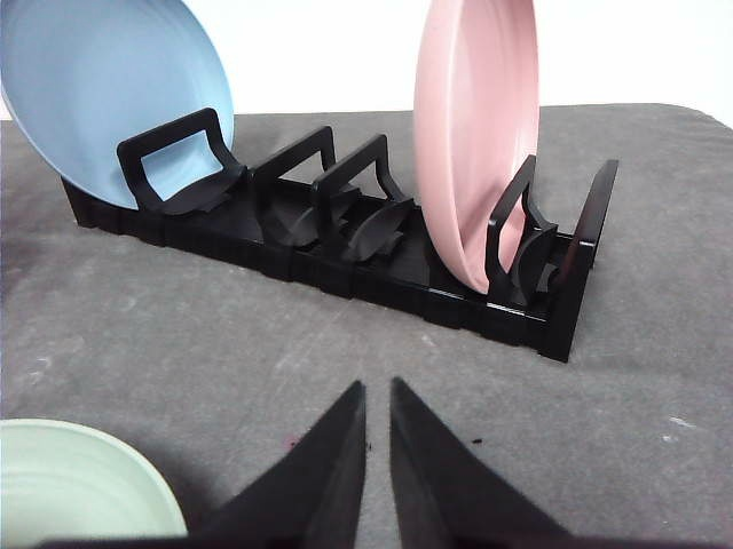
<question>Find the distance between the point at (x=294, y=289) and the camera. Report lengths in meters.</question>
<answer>0.358 m</answer>
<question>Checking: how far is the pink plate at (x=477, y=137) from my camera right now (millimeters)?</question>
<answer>349 mm</answer>
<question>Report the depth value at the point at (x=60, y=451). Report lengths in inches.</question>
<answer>8.9 in</answer>
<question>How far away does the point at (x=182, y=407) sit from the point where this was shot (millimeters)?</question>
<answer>271 mm</answer>
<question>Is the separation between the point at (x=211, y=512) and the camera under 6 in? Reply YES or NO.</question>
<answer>NO</answer>
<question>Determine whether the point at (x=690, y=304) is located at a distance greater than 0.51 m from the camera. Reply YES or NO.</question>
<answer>NO</answer>
